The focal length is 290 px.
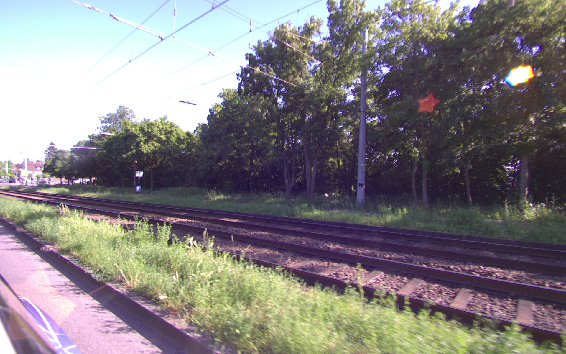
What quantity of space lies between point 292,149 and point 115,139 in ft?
116

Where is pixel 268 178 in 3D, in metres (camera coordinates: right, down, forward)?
(-1.11, 0.34, 34.10)

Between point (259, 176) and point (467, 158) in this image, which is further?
point (259, 176)

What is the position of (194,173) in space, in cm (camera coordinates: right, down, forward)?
(-1228, -36, 4296)

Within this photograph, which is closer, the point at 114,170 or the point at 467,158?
the point at 467,158

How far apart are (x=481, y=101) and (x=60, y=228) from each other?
17.1 m

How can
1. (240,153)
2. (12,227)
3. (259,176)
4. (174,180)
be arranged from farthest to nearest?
(174,180)
(259,176)
(240,153)
(12,227)

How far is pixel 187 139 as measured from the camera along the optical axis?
4694cm

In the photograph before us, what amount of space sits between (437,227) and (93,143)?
6854 cm

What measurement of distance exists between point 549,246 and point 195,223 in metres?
10.1

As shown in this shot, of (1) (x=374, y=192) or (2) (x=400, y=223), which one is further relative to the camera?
(1) (x=374, y=192)

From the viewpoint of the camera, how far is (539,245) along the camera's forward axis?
6730mm

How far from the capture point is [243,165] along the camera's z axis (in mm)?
31648

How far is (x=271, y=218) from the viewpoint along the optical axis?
12.2 meters

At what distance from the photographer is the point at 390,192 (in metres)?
23.6

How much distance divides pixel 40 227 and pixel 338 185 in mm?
28133

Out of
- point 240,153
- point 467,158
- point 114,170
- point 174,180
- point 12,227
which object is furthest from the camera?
point 114,170

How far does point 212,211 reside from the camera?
14.9 m

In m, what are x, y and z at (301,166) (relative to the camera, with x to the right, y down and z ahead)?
(2.29, -0.90, 30.03)

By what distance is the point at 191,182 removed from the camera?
4288 cm

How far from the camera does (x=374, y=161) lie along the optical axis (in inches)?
915

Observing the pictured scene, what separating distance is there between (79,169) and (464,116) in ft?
231

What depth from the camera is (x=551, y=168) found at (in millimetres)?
17647
